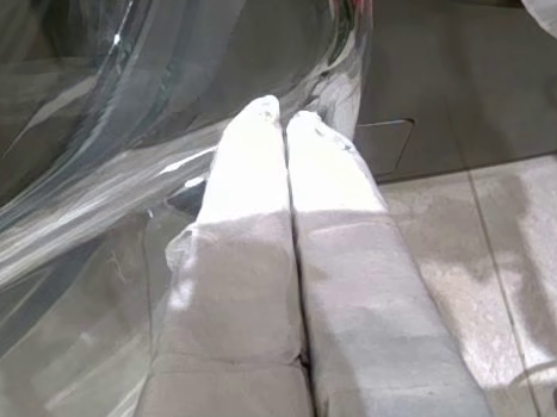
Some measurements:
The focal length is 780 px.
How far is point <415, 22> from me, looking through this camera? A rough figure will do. The camera sees point <415, 22> at a depth of 53 cm.
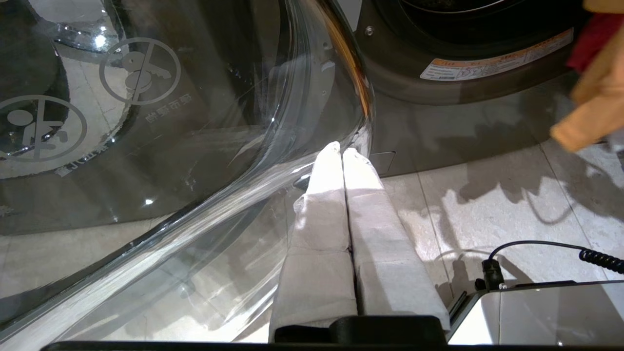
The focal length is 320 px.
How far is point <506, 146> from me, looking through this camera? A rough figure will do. The camera sees point <506, 146> at a depth of 77 cm.
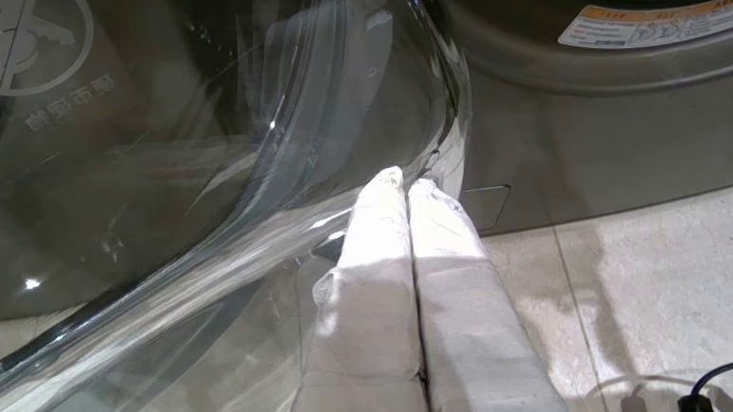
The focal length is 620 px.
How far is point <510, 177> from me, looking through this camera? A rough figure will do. The camera sees point <510, 177> at a depth of 66 cm.
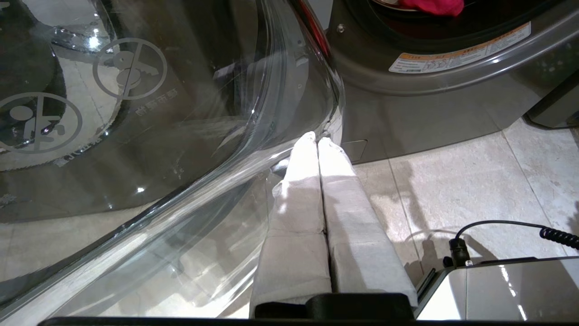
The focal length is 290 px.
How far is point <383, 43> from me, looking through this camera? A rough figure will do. The camera sees point <383, 43> at a depth of 44 cm.
